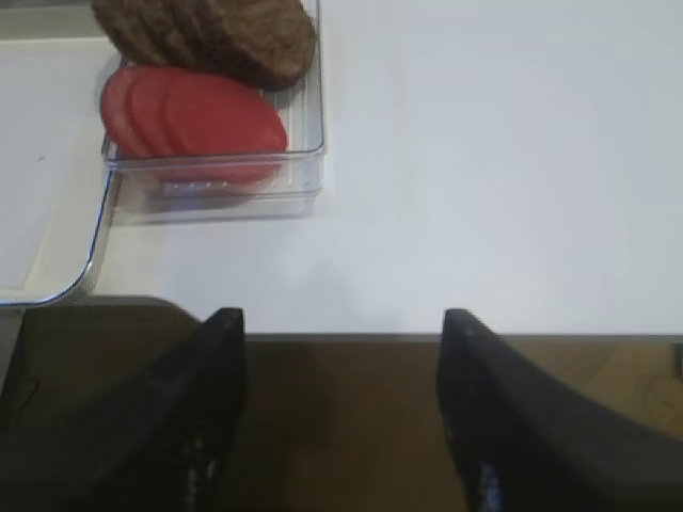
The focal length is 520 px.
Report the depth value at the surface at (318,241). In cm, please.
Approximately 33.3 cm
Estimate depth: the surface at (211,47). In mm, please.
Approximately 346 mm
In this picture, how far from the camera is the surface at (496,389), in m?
Approximately 0.083 m
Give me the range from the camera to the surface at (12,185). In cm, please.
Approximately 36.0 cm
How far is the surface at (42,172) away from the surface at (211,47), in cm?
Approximately 14.7 cm
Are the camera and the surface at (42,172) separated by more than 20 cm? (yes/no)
Yes
